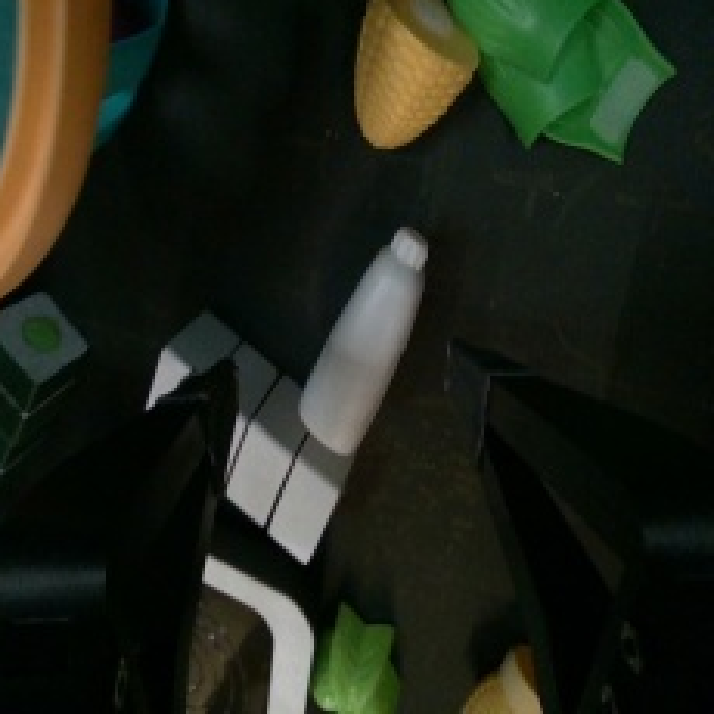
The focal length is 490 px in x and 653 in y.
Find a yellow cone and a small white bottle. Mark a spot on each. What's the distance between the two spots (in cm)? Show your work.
Yellow cone: pixel (408, 60), depth ≈ 15.0 cm
Small white bottle: pixel (364, 339), depth ≈ 17.6 cm
Difference across the image ≈ 6.7 cm
Depth difference = 17.6 - 15.0 = 2.6 cm
Total distance = sqrt(difference across the image^2 + depth difference^2) = sqrt(6.7^2 + 2.6^2) = 7.2 cm
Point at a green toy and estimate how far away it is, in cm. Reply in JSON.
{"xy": [551, 29], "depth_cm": 14.9}
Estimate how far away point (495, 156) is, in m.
0.185
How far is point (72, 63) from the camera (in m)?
0.094
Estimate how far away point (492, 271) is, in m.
0.196
